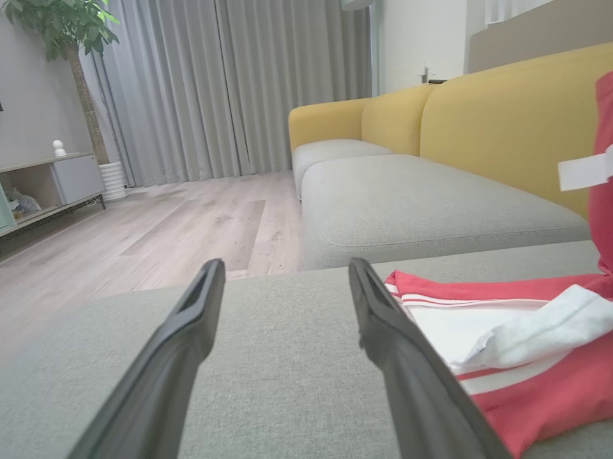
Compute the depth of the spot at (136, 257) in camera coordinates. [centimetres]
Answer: 148.3
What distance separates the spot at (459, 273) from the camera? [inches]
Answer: 15.0
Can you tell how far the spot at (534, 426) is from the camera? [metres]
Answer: 0.175
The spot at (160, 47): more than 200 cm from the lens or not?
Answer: yes
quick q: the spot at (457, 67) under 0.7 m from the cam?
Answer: no
